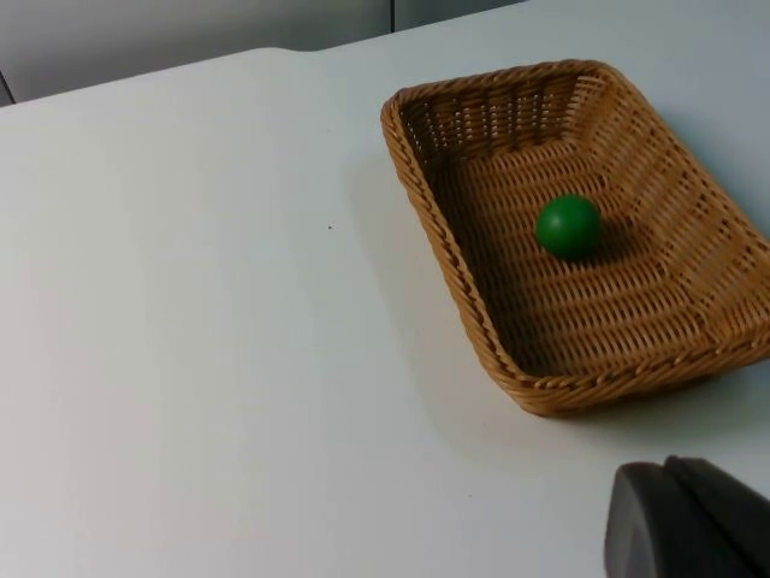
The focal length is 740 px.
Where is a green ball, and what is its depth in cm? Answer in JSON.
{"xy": [568, 229], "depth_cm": 50.2}
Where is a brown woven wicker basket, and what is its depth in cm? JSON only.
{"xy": [667, 310], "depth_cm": 49.5}
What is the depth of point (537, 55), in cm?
70.9
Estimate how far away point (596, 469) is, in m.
0.427
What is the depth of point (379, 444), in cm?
44.3
